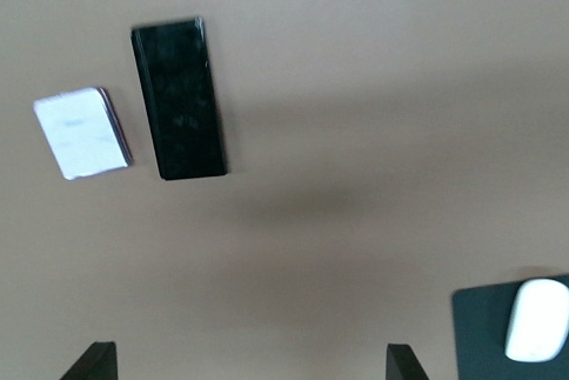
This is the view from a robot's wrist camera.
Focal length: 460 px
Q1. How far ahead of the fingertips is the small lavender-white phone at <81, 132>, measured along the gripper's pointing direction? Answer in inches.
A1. 12 inches in the pointing direction.

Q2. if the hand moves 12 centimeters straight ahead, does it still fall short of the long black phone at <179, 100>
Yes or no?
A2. yes

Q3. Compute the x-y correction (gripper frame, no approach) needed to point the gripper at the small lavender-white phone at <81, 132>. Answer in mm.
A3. It's 193 millimeters left and 86 millimeters up.

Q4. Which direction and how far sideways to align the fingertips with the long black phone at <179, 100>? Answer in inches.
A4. Something like 4 inches left.

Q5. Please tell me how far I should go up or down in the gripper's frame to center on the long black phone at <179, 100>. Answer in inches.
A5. It's 5 inches up.

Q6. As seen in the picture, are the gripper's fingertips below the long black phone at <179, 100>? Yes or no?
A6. Yes.

